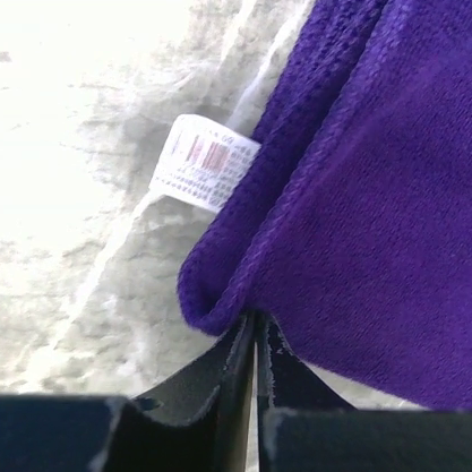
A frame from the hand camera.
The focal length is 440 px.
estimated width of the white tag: 0.9 inches
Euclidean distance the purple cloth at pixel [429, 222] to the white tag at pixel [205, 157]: 3.0 inches
